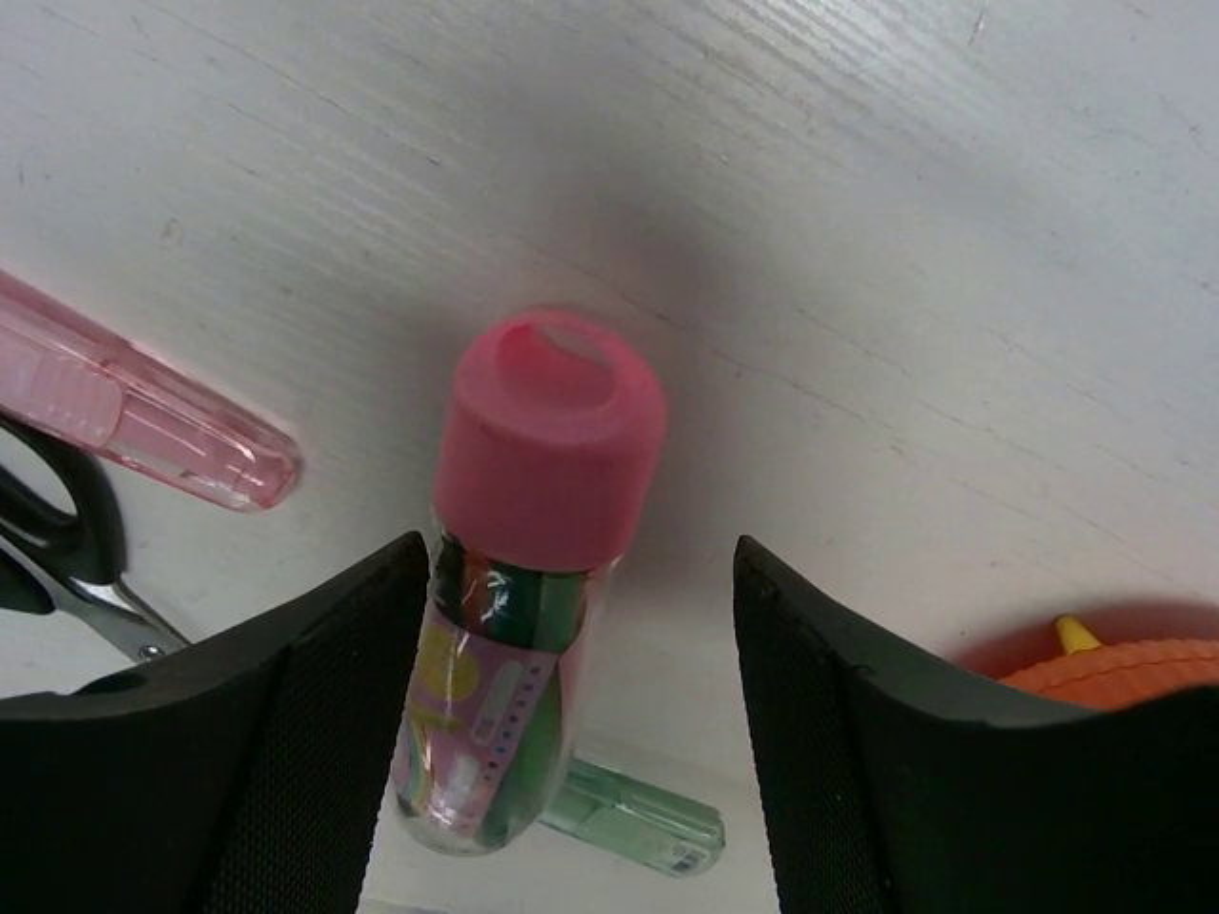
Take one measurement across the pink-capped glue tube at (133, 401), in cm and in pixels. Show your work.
Real span: about 2.4 cm
Edge pixels: (103, 456), (157, 360)
Span in pixels = sqrt((157 - 103)^2 + (456 - 360)^2) = 110 px
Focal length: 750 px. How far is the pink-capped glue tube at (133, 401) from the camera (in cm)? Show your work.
Distance from the camera = focal length * real span / span in pixels = 750 * 2.4 / 110 = 16.4 cm
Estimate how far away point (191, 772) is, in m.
0.066
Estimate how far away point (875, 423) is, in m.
0.170
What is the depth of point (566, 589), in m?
0.148
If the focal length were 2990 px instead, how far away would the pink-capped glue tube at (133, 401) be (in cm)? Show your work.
Distance from the camera = focal length * real span / span in pixels = 2990 * 2.4 / 110 = 65.2 cm
